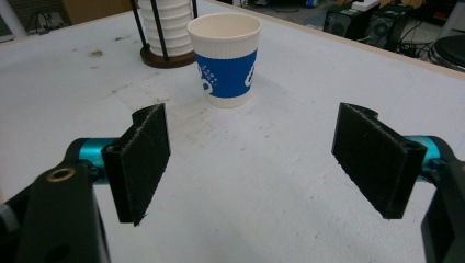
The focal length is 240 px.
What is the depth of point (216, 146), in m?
0.248
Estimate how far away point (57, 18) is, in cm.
204.3
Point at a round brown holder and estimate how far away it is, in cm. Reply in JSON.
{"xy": [154, 60], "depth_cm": 37.4}
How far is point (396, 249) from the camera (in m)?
0.169
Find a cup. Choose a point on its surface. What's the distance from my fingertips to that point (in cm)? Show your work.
Where the fingertips would meet: pixel (251, 149), depth ≈ 11.2 cm
Cup: pixel (229, 47), depth ≈ 23.4 cm
Ahead = object depth - fingertip depth = 23.4 - 11.2 = 12.2 cm
Right of the fingertips ≈ -1.1 cm
Down from the fingertips ≈ -9.1 cm
Straight-line distance = √(ahead² + right² + down²) = √(12.2² + (-1.1)² + (-9.1)²) = 15.3 cm
